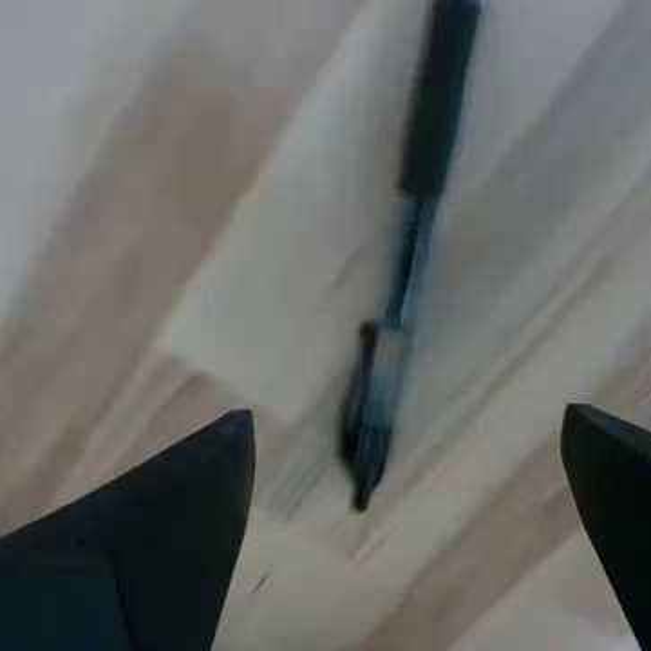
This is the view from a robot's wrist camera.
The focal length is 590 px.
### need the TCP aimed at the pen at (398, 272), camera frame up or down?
up

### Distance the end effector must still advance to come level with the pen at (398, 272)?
about 1.8 inches

